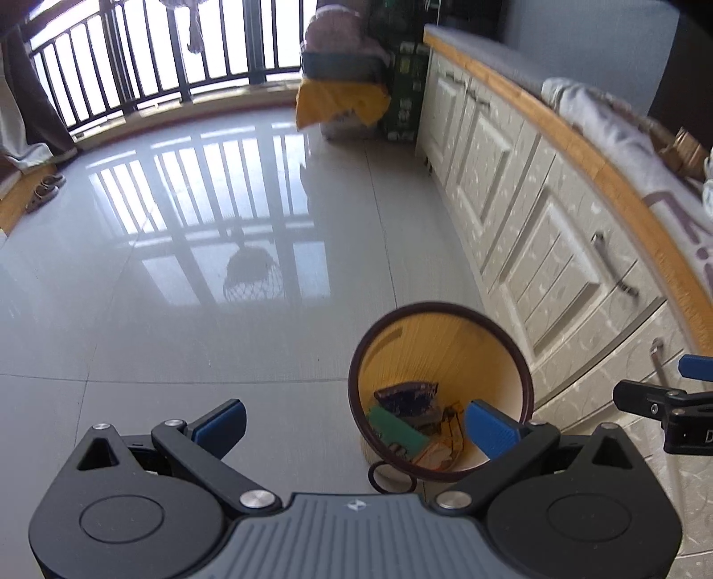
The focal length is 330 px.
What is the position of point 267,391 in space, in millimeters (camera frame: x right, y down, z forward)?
(-182, 136, 658)

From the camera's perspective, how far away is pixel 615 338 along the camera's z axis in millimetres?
333

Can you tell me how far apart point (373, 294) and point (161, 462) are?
734 millimetres

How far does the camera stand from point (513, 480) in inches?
2.63

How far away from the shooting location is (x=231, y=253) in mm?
863

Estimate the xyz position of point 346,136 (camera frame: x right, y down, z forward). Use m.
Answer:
(-0.042, -0.768, 1.200)

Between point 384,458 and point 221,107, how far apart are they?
1872mm

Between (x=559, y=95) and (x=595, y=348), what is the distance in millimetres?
362

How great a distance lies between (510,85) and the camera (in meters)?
0.432

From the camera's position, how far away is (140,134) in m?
1.397

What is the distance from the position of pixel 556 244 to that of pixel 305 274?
0.587 m

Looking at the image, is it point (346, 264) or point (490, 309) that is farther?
point (346, 264)

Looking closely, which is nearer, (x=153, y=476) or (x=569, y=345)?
(x=153, y=476)

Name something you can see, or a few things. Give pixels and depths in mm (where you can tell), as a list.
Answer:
- wood-edged counter (624, 196): 259 mm
- yellow cloth (341, 100): 1008 mm
- dark ring (390, 477)
- dark wrapper (408, 397): 572 mm
- green wrapper (397, 430): 528 mm

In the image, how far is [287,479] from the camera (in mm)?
562

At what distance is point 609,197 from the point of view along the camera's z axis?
289 millimetres

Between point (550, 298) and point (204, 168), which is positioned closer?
point (550, 298)

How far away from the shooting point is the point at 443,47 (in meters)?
0.656
